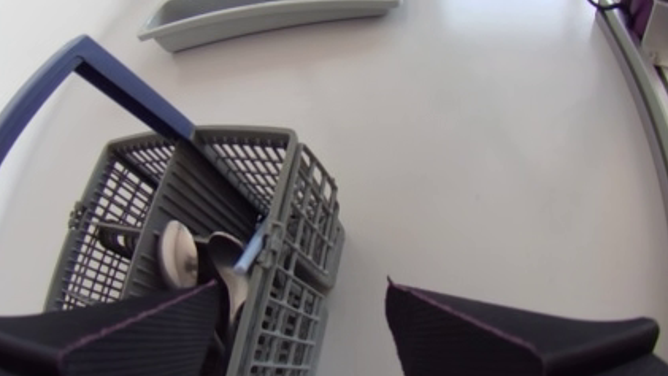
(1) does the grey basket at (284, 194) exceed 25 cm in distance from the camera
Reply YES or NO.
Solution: NO
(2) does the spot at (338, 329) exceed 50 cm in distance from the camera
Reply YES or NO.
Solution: NO
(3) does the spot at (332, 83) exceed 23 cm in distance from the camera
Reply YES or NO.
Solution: YES
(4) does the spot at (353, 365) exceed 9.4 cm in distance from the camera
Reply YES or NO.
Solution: YES
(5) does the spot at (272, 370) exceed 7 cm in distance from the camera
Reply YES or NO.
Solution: YES
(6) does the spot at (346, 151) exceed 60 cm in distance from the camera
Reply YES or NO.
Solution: NO
